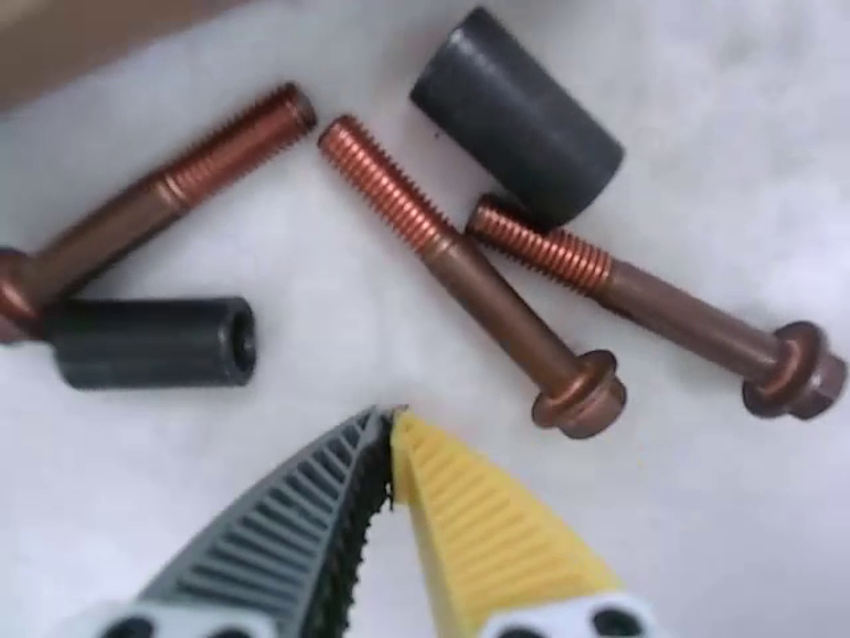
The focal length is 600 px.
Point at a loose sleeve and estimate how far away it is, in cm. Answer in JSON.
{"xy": [518, 112], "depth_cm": 10.4}
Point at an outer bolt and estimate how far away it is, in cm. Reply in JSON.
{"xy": [664, 306], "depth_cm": 11.8}
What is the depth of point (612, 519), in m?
0.145
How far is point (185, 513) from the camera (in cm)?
14.8
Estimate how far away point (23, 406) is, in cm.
14.1
